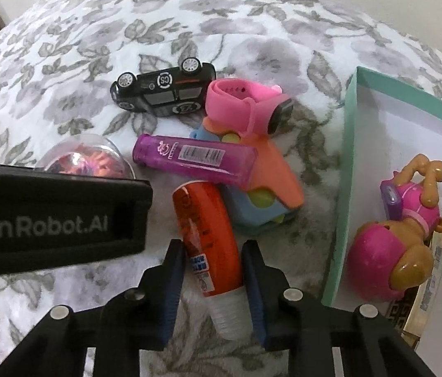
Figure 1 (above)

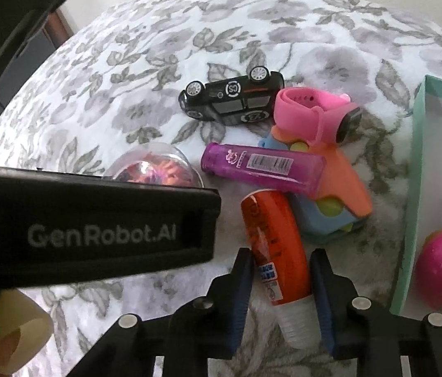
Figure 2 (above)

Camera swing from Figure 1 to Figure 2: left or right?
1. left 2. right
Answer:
1.
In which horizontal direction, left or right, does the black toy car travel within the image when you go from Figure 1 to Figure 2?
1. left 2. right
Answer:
2.
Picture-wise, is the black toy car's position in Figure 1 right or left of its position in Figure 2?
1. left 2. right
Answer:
1.
